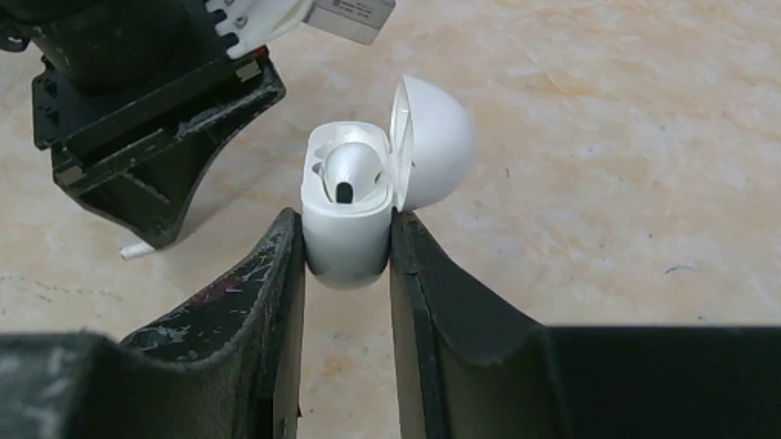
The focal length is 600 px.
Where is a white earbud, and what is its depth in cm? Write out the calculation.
Position in the image: (352, 169)
Edges: (322, 173), (381, 173)
Apparent size = 381 - 322 = 59 px
Real size: about 1.3 cm
Depth = focal length * real size / apparent size = 600 * 1.3 / 59 = 13.2 cm
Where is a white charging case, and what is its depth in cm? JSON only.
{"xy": [427, 149], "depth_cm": 12.8}
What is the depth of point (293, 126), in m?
0.387
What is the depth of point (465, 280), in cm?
9.8
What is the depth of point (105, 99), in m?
0.233
